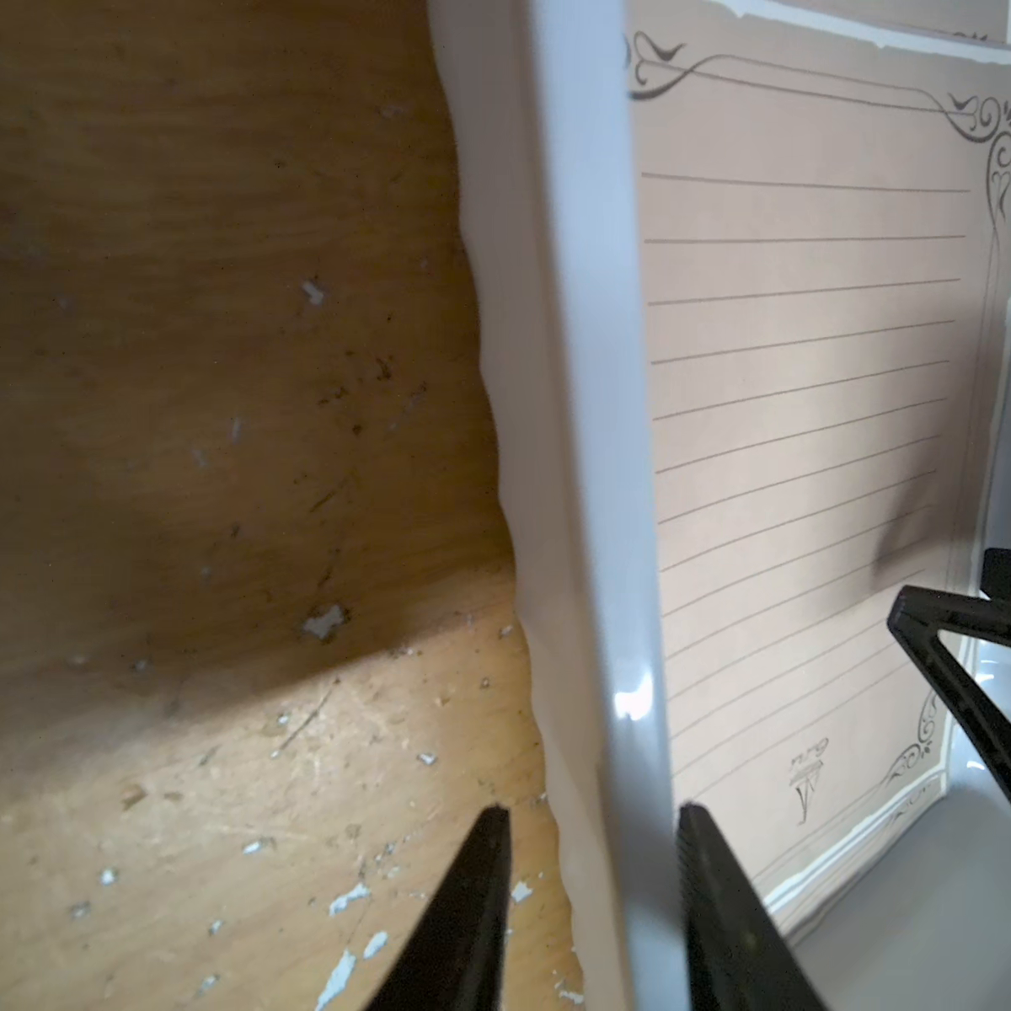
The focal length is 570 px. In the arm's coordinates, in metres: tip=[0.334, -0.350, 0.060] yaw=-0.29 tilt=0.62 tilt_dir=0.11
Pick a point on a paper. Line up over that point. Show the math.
Paper: at (835, 159)
Where the gripper would land: (583, 832)
Offset right in the image: about 0.091 m
Offset up in the image: about 0.116 m
Image right, in the arm's axes = (cos(yaw), sin(yaw)) = (cos(-0.29), sin(-0.29)) = (0.958, -0.286)
Image up, in the arm's axes = (-sin(yaw), cos(yaw)) = (0.286, 0.958)
Move = offset right * image right + offset up * image up = 0.091 * (0.958, -0.286) + 0.116 * (0.286, 0.958) = (0.120, 0.085) m
Goal = tip + move = (0.334, -0.350) + (0.120, 0.085) = (0.454, -0.265) m
Distance to move = sqrt(0.120^2 + 0.085^2) = 0.147 m
Lined up before the move (within 0.02 m)? 0.147 >= 0.02, so no
